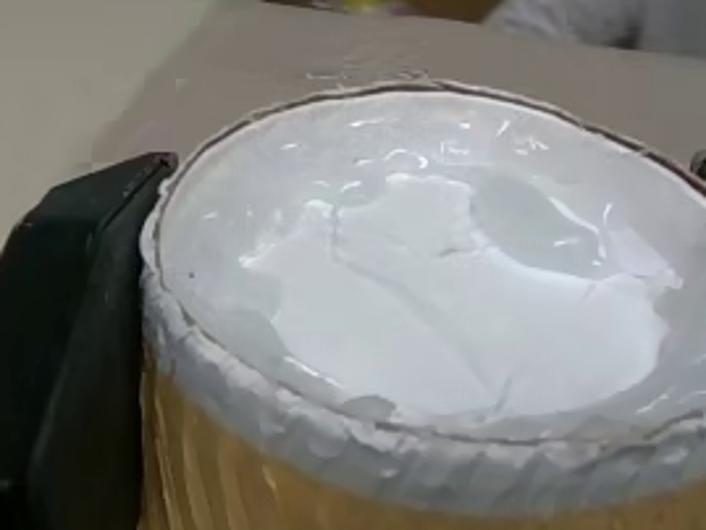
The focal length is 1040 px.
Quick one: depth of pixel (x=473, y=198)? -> Looks like 0.092 meters.
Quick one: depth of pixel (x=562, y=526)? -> Looks like 0.069 meters.
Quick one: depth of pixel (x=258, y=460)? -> Looks like 0.071 meters.
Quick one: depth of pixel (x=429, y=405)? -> Looks like 0.070 meters.
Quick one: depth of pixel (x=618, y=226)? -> Looks like 0.088 meters.
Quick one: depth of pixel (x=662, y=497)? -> Looks like 0.070 meters.
